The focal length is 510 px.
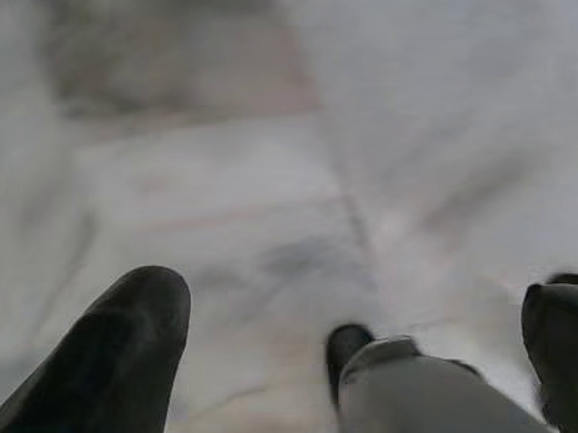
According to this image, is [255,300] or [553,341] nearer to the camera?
[553,341]

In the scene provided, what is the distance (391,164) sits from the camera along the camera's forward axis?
650mm

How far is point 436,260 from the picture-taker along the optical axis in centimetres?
62.8

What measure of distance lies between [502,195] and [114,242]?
1.635ft

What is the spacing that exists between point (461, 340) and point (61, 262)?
516 millimetres

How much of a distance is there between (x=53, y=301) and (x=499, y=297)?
0.559 metres

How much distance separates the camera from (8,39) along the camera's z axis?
89.3cm

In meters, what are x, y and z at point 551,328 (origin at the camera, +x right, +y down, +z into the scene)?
(0.047, 0.020, 0.089)

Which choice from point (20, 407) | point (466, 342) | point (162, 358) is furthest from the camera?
point (466, 342)

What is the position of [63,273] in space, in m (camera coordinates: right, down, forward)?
(-0.287, 0.074, 0.657)

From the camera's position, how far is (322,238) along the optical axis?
63.4cm

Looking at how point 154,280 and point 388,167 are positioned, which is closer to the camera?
point 154,280

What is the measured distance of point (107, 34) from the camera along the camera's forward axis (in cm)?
86.0

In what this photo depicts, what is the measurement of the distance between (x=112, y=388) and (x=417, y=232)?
59.9cm

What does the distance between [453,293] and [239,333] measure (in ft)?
0.883

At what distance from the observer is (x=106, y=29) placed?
863mm

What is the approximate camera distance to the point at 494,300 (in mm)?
618

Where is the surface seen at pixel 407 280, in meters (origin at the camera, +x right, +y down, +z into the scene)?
(0.147, 0.079, 0.624)

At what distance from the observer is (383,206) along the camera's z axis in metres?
0.641

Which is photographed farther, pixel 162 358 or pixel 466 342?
pixel 466 342

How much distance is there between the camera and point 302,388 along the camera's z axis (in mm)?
605

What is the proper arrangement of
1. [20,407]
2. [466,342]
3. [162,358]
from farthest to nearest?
[466,342], [162,358], [20,407]

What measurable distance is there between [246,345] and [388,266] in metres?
0.200
